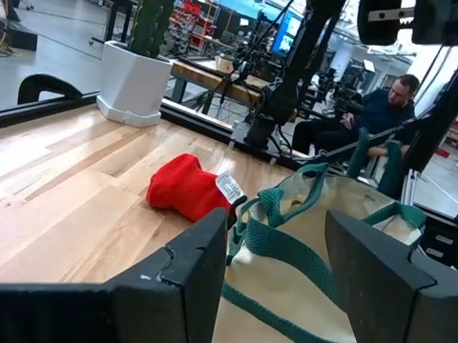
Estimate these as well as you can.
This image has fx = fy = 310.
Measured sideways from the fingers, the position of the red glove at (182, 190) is 4 in to the left.
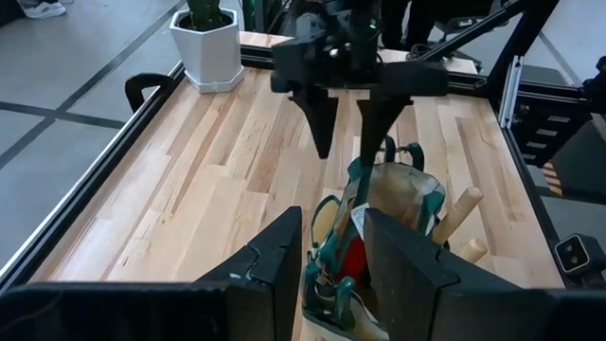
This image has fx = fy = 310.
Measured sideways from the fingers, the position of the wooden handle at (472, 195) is 6 in to the right.
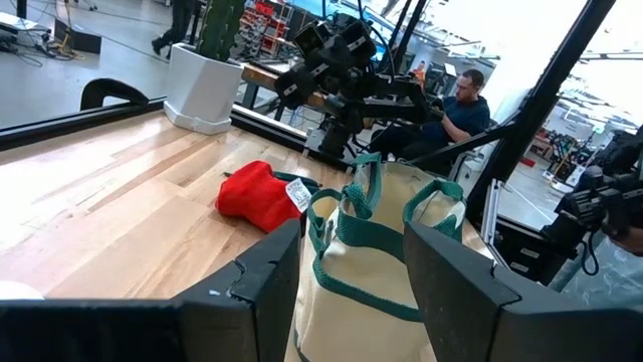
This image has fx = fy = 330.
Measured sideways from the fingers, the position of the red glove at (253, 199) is 4 in to the left.
